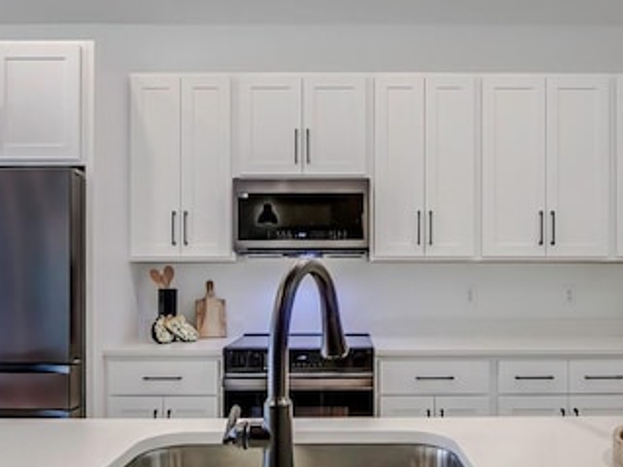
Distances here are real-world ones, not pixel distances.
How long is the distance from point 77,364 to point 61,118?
46.7 inches

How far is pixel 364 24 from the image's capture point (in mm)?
3743

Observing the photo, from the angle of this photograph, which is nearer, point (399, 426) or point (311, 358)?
point (399, 426)

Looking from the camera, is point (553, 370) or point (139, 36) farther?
point (139, 36)

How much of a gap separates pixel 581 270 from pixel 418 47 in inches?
65.4

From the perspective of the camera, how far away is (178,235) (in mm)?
3409

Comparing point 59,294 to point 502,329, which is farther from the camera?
point 502,329

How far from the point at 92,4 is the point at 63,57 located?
2.08 feet

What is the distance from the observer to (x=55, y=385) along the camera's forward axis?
288 centimetres

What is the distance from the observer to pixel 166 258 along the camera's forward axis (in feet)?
11.2

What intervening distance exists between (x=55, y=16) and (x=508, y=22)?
2651mm

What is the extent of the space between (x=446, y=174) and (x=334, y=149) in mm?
624

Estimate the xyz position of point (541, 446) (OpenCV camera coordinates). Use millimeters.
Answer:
(486, 449, 1244)

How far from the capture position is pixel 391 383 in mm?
3041

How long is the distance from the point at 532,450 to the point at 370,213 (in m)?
2.17

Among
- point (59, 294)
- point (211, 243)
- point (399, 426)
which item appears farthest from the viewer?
point (211, 243)

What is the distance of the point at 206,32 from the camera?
3823mm

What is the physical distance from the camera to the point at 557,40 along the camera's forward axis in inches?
145

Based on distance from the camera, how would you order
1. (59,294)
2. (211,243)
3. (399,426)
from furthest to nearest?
(211,243) → (59,294) → (399,426)

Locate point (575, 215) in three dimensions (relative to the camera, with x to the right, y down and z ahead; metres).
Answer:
(1.46, -0.09, 3.30)

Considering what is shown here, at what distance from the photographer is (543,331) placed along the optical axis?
3.55m

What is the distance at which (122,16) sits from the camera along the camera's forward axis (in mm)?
3729

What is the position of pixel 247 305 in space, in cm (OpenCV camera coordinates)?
(-38, 44, 369)
